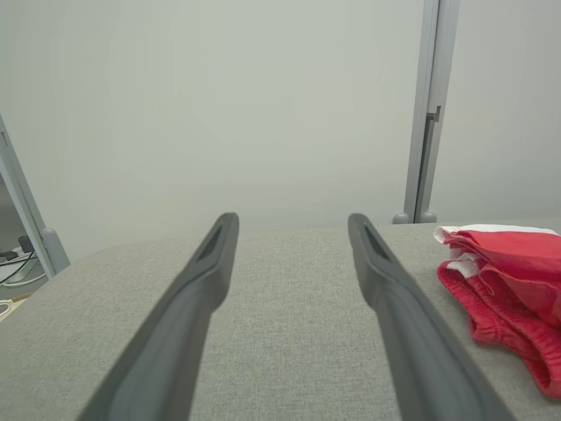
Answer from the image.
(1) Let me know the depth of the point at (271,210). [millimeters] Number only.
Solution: 746
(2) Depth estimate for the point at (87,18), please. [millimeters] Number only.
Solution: 586
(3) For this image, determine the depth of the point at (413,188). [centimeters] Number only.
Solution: 69.3
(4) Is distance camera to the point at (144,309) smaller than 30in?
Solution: yep
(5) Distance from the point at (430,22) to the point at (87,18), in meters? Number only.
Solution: 0.703
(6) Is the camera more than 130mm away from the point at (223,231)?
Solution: nope
